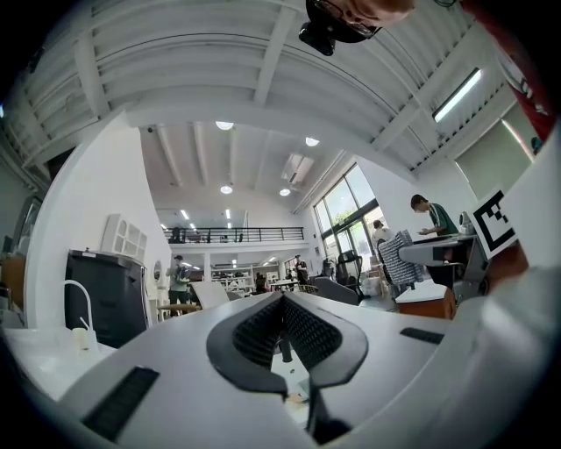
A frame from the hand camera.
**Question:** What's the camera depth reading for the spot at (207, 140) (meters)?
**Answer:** 3.9 m.

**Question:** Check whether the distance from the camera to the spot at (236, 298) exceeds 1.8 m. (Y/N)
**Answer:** N.

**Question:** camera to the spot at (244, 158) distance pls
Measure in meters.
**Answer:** 4.8 m.

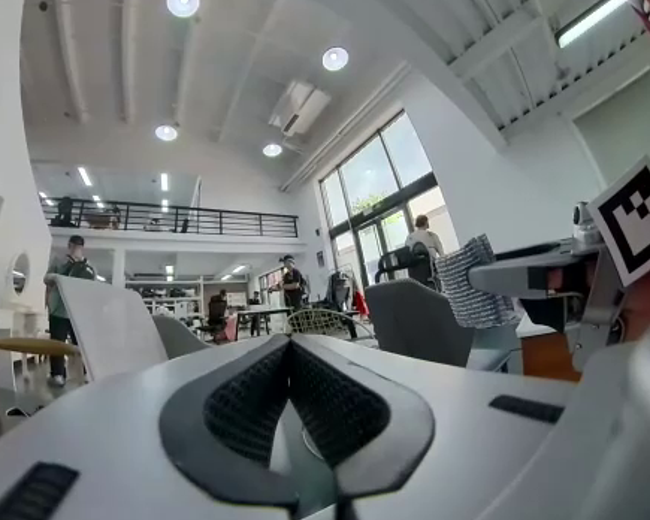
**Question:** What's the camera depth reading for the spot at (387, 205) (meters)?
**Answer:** 4.7 m.

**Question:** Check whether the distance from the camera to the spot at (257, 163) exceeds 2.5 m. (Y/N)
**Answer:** Y.

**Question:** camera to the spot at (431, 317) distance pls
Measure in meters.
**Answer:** 0.7 m.

